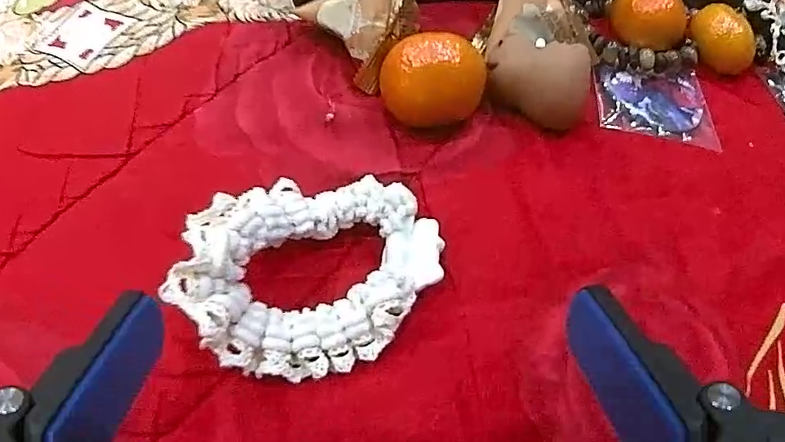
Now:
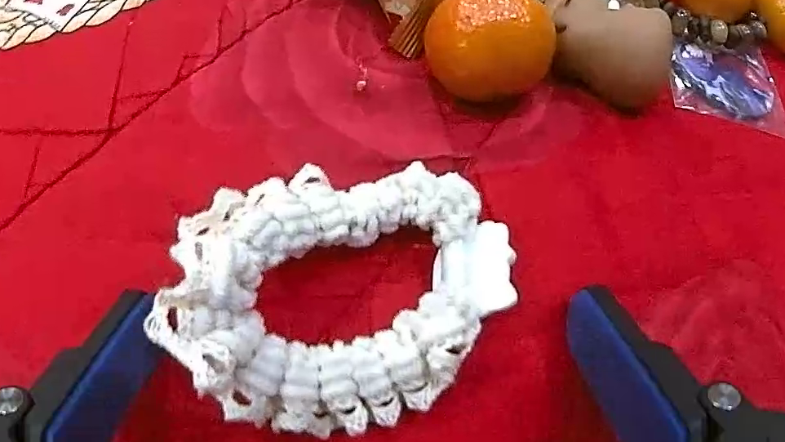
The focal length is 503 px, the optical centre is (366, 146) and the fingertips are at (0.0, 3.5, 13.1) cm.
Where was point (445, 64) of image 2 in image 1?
[393, 98]
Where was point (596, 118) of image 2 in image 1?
[526, 139]
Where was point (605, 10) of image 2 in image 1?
[533, 48]
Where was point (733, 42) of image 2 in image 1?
[661, 67]
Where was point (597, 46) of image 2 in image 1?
[524, 79]
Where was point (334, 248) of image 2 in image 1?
[304, 240]
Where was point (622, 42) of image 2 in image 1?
[544, 75]
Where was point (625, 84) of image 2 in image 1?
[548, 110]
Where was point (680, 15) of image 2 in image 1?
[611, 47]
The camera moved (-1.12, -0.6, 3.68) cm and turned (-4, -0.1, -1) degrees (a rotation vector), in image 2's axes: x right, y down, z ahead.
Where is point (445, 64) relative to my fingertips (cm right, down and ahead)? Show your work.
In image 1: (393, 98)
Lens distortion: small
Without the rotation = (393, 98) rotated by (4, 0.1, 1) degrees = (395, 63)
Shift in x = 395 - 445 = -50 px
Pixels from centre = 395 - 366 = 29 px
Depth = (focal length * move right - pixels from centre * move ahead) / shift = (503 * (-1.12) - 29 * 3.68) / (-50) = (-563.36 - 106.72) / (-50) = -670.08 / (-50) = 13.4 cm
Right of the camera = (x - centre x) * depth / focal length = (445 - 366) * 13.4 / 503 = 2.1 cm
Down from the camera = (y - centre y) * depth / focal length = (64 - 146) * 13.4 / 503 = -2.2 cm
Offset = (right, down, depth) - fingertips = (2.1, -2.2, 13.4) - (0.0, 3.5, 13.1) = (2.1, -5.7, 0.3) cm
Between the fingers? no
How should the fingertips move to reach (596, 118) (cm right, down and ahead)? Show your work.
In image 1: (526, 139)
Lens distortion: too large to triangulate
Estimated depth ≈ 14.7 cm
Right of the camera ≈ 7.3 cm
Down from the camera ≈ -0.9 cm
Offset = (right, down, depth) - fingertips = (7.3, -0.9, 14.7) - (0.0, 3.5, 13.1) = (7.3, -4.4, 1.6) cm
Between the fingers? no
